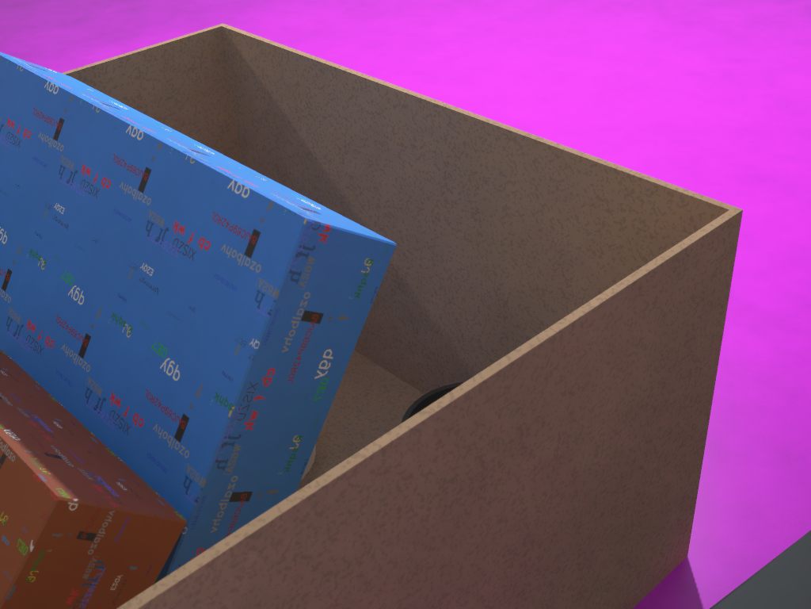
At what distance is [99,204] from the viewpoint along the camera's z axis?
0.463m

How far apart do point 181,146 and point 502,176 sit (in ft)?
0.574

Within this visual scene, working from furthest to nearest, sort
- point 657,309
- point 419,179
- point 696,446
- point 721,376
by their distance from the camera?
point 721,376 → point 419,179 → point 696,446 → point 657,309

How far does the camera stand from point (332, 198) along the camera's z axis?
2.197 ft

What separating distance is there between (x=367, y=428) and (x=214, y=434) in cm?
27.2

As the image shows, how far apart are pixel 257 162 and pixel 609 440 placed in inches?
15.16

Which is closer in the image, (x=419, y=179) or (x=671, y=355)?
(x=671, y=355)

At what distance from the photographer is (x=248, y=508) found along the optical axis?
1.370ft

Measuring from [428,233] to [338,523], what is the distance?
1.020 ft

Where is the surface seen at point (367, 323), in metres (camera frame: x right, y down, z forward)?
(-0.026, 0.013, 0.702)

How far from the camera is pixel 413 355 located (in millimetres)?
676

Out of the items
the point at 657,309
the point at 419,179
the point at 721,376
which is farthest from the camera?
the point at 721,376

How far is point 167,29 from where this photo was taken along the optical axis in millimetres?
1376

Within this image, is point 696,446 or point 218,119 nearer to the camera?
point 696,446

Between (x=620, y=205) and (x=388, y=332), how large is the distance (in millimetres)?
243

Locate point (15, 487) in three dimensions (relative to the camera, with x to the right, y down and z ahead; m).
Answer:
(-0.139, 0.065, 0.357)

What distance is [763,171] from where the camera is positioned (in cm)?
94.3

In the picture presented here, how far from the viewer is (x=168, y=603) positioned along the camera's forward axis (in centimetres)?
27.9

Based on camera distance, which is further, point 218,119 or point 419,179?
point 218,119

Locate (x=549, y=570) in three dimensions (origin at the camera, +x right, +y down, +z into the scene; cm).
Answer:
(6.4, 11.8, 44.2)

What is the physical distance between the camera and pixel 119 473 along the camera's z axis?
404 millimetres

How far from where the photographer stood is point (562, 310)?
21.50 inches

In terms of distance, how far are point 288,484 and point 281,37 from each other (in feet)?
3.287
